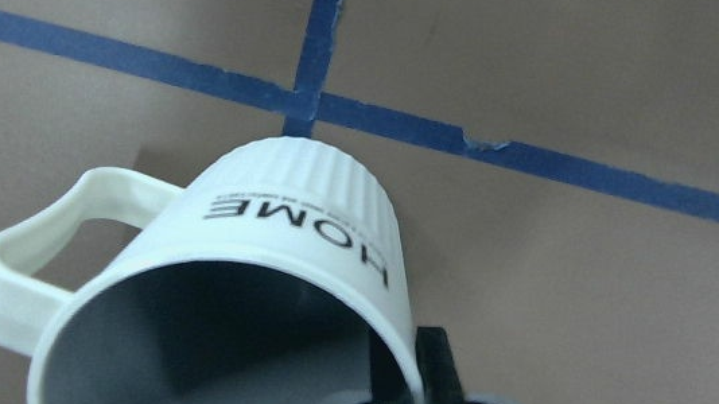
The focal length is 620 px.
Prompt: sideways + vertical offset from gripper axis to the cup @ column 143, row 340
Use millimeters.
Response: Along its own axes, the gripper should go toward the cup @ column 143, row 340 by 70 millimeters to the left and 4 millimeters up.

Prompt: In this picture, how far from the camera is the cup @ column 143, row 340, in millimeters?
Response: The estimated depth of the cup @ column 143, row 340 from the camera is 168 millimeters.

